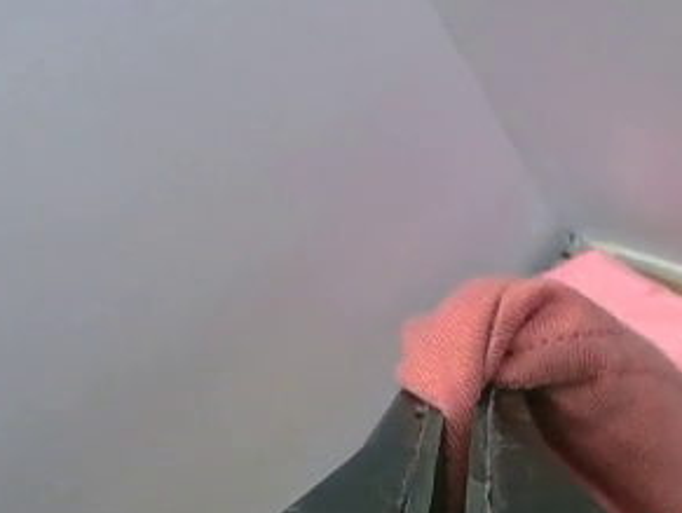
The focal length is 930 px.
**Question:** Please estimate how far the red shirt located at <554, 343> lies from the point at <512, 45>. Use mm.
**Answer:** 749 mm or so.

**Question:** Estimate how far from the lens the red shirt located at <554, 343> is. Use mm.
**Answer:** 135 mm or so.

**Question:** Please tell me the depth of the point at <298, 80> as seen from the camera. Use mm.
**Answer:** About 855 mm.

**Question:** How much further from the lens than the point at <554, 481> is the point at <411, 413> in mm?
**Answer:** Close to 26 mm.

